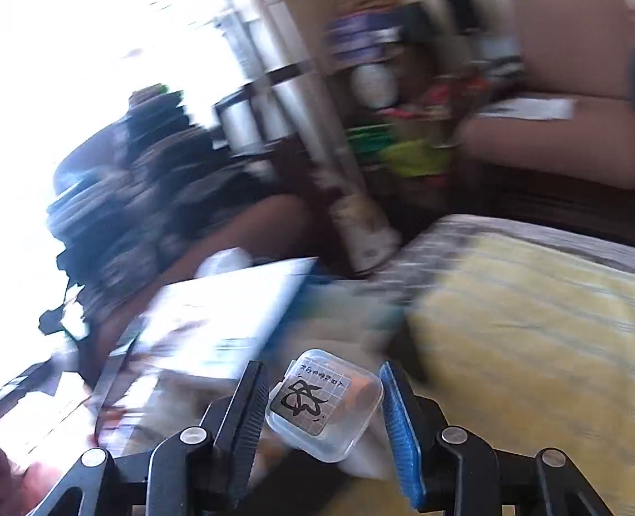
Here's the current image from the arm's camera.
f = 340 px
(1) Could you figure out which of the surface at (133,152) and the surface at (426,93) is farther away? Reply in plain English.
Solution: Depth comparison of the surface at (133,152) and the surface at (426,93): the farther is the surface at (426,93).
(2) Tell me how far into the scene the surface at (403,192) sits, measured from the camera. Use centimetres. Reply in plain English.
Solution: The surface at (403,192) has a depth from the camera of 150 cm.
(3) Estimate, in the real 3D scene, the distance from the surface at (333,451) to the surface at (403,192). Use centimetres. Reply in plain English.
Solution: Taking depth into account, the surface at (333,451) and the surface at (403,192) are 150 cm apart.
(4) Distance of the surface at (446,159) from the lens in centimetres? Reply in plain English.
Solution: Measured from the camera, the surface at (446,159) is 121 cm away.
(5) How far would I have to move to get from the surface at (426,93) to the surface at (133,152) in a straight line in centimetres? Reply in plain English.
Solution: The 3D distance between the surface at (426,93) and the surface at (133,152) comes to 133 cm.
